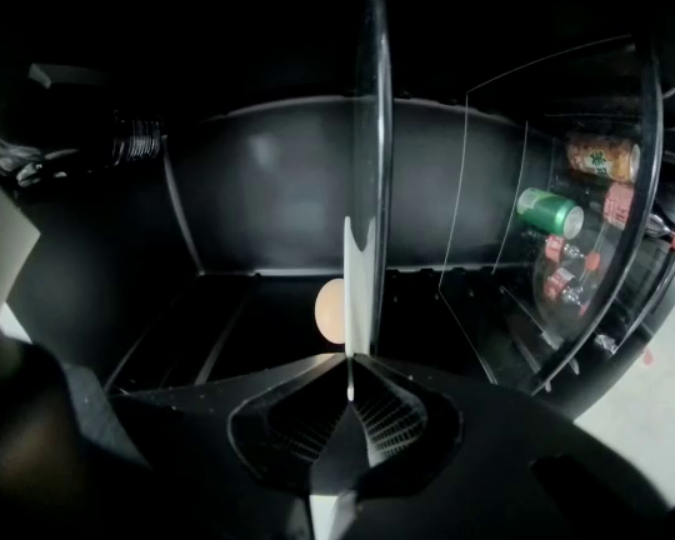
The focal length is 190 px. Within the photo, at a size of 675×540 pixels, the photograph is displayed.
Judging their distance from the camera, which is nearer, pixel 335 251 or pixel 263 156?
pixel 263 156

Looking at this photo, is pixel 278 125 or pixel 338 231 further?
pixel 338 231

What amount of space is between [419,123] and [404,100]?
38mm

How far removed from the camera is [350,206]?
27.8 cm

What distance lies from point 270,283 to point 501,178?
44.5 centimetres

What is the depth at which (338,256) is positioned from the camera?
32.7 cm

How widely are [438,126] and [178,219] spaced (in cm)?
46.1

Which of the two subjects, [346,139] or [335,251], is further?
[335,251]

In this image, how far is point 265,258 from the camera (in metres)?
0.34

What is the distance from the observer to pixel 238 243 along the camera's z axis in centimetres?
32.2

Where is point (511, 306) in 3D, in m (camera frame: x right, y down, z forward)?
(0.288, 0.065, 0.242)

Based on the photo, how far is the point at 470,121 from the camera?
0.20 metres

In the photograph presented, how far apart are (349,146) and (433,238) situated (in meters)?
0.20

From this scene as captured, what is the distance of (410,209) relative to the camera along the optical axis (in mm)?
281

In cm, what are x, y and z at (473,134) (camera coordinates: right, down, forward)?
(20.3, -20.5, 20.6)

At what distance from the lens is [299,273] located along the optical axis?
1.128 ft

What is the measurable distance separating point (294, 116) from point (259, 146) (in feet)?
0.22

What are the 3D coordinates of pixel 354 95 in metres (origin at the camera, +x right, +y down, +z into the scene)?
(0.019, -0.223, 0.188)

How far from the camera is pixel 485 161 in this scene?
22.6 centimetres

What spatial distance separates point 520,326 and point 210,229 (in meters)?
0.54

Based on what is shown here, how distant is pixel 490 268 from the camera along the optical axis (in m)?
0.32
